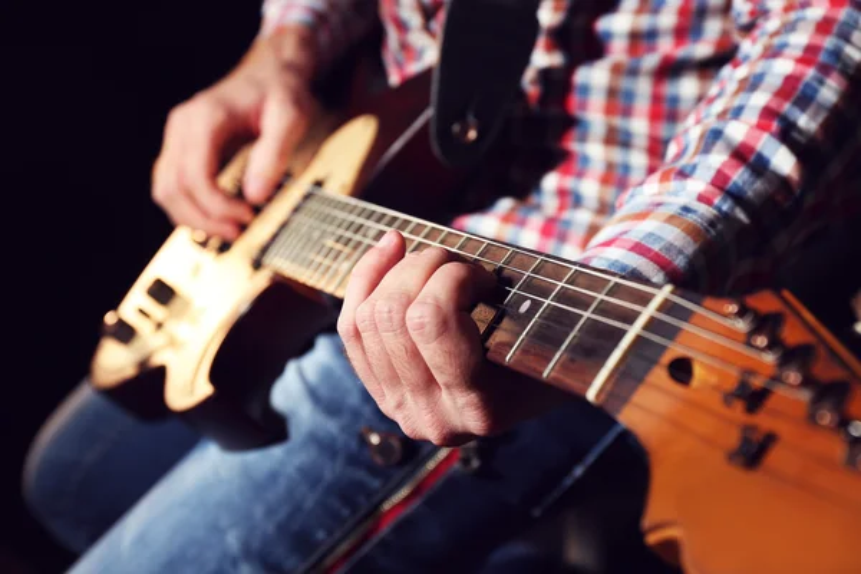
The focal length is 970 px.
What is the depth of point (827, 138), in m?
1.072
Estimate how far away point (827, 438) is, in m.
0.700
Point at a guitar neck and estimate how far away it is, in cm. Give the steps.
Location: (527, 309)
Edges: (286, 223), (665, 347)
Span in the image = √((665 - 286)² + (347 - 223)²) = 399 px
Physical span ≈ 36.0 cm
Depth = focal length · physical span / span in the image = 970 · 36.0 / 399 = 87.5 cm
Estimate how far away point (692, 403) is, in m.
0.760
